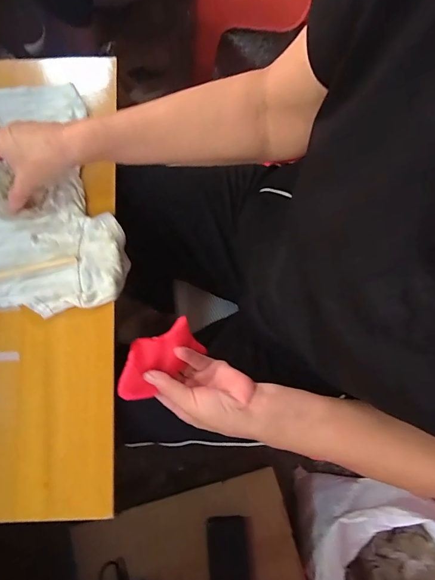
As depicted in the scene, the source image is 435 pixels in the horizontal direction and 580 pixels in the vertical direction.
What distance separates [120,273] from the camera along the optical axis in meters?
0.429

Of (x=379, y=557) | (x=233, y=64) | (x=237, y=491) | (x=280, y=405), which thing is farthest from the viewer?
(x=233, y=64)

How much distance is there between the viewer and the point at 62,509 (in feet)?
1.109

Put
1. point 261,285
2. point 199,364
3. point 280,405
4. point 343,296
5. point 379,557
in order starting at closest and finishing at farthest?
1. point 343,296
2. point 280,405
3. point 199,364
4. point 261,285
5. point 379,557

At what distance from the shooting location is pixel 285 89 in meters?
0.332

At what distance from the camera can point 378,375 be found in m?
0.264

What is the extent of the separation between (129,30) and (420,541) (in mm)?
1503

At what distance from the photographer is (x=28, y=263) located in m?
0.417

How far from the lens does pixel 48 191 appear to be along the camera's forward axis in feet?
1.391

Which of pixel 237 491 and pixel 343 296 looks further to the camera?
pixel 237 491

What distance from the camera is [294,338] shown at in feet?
1.227

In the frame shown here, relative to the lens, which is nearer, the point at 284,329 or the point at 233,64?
the point at 284,329

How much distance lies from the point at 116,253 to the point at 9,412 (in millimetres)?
226

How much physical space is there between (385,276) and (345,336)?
6.2cm

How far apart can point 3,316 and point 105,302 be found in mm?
124

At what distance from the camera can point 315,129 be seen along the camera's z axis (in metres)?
0.300

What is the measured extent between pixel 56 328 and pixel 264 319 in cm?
25.5

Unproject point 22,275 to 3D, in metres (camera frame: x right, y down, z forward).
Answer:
(-0.240, -0.017, 0.411)

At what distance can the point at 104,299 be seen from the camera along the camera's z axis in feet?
1.355

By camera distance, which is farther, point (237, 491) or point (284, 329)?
point (237, 491)

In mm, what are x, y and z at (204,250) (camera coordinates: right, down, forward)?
(-20, -54, 517)

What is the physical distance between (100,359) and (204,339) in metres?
0.151

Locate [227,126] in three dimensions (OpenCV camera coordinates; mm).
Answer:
(8, -161, 374)
